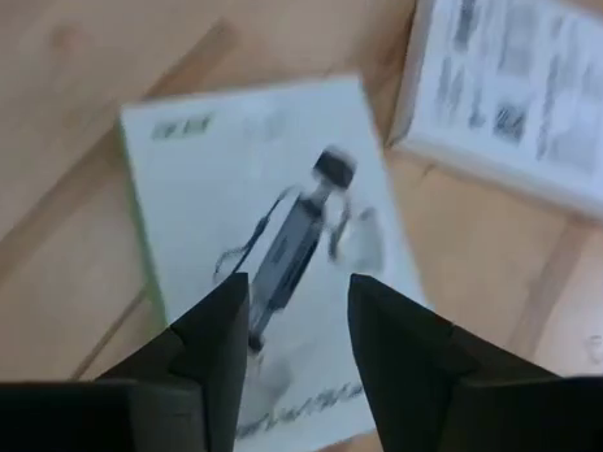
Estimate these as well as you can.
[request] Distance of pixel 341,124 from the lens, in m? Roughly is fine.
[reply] roughly 0.15 m
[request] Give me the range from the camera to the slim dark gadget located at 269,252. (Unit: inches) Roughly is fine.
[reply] roughly 5 in
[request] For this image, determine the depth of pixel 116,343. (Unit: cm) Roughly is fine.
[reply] roughly 13 cm
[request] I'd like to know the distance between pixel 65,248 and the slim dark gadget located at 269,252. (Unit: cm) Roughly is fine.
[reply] roughly 6 cm
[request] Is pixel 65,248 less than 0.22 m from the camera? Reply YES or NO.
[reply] YES
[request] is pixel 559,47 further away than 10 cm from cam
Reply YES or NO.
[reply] YES
